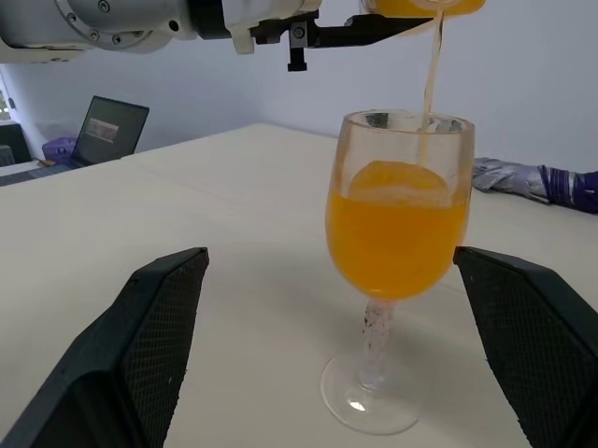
What's the z-distance of pixel (172, 25) from the camera? It's roughly 0.198m from the lens.
Report the depth value at pixel (423, 285). Pixel (423, 285) sits about 0.176m away.
pixel (415, 203) further from lens than pixel (161, 335)
Return a boolean. True
Tell me how far it is between pixel (361, 228) and pixel (423, 285). Roughly 0.042m.
Along the viewing direction, how far away is pixel (169, 354)? That's 0.074m.
How far away from the viewer does pixel (444, 208) sit? The camera is 0.160m from pixel (444, 208).
